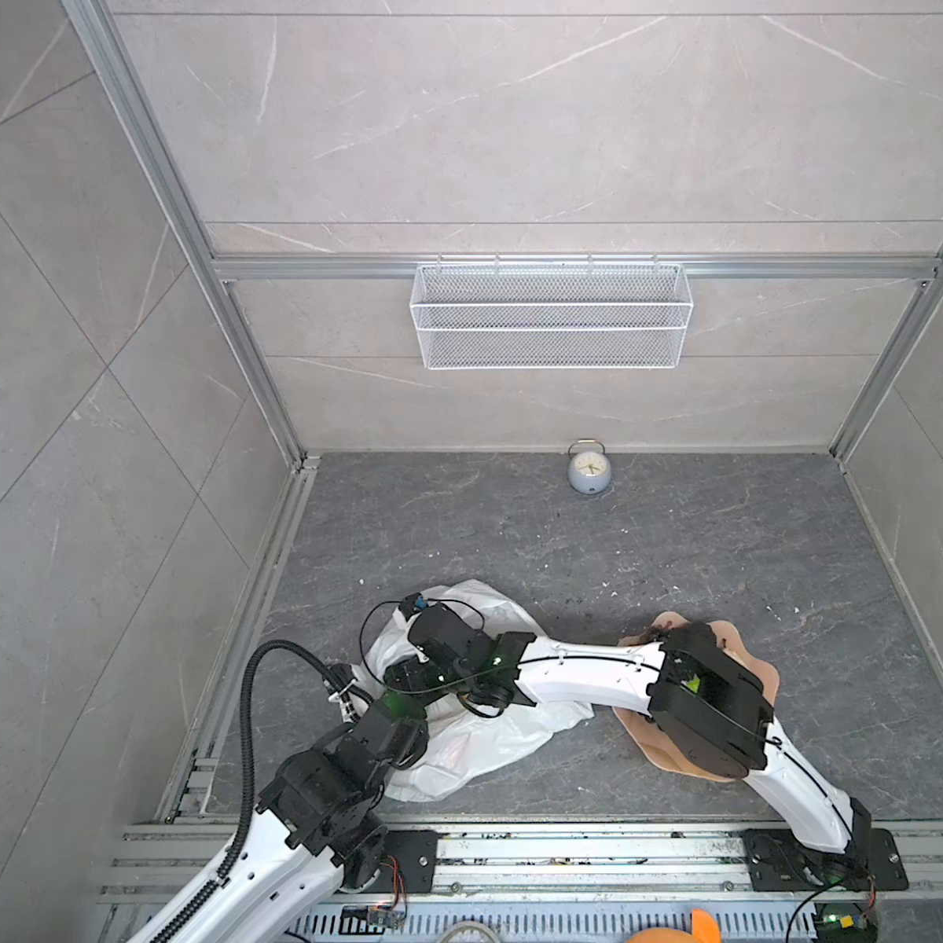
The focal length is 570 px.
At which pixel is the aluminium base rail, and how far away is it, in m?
(444, 884), 0.741 m
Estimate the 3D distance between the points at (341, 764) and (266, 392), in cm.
77.1
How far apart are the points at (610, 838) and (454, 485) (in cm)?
68.6
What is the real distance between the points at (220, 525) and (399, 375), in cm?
42.2
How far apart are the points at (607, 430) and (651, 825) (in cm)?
74.2
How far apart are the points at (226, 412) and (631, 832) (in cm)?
96.9
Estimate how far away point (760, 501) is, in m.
1.150
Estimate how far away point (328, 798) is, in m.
0.547
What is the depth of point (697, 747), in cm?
53.7
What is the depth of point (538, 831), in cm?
78.2
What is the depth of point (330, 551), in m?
1.078
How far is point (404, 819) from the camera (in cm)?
80.1
